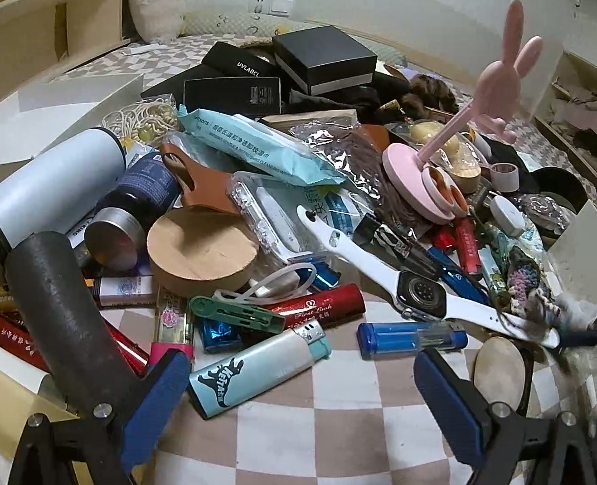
> Can you tell if the blue lighter located at [408, 341] is more than 69 mm away from the camera? (yes/no)
yes
> Give me the range from the camera to pixel [202, 450]. Tell me briefly.
It's roughly 96 mm from the lens.
> Camera distance of the red lighter located at [324, 309]? Tell me briefly.
Maybe 162 mm.
> How far off is the teal-capped white lighter located at [256, 370] from whoever took this picture? Tell me briefly.
Estimated at 125 mm.
> Let me know the depth of the white-strapped smartwatch located at [419, 295]. Tell me briefly.
Somewhere near 182 mm.
